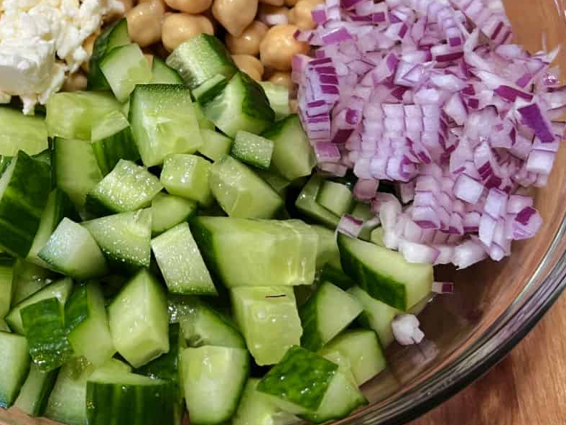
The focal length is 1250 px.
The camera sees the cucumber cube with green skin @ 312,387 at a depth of 11.1 inches.
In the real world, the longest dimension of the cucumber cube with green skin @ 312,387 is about 0.9 inches.
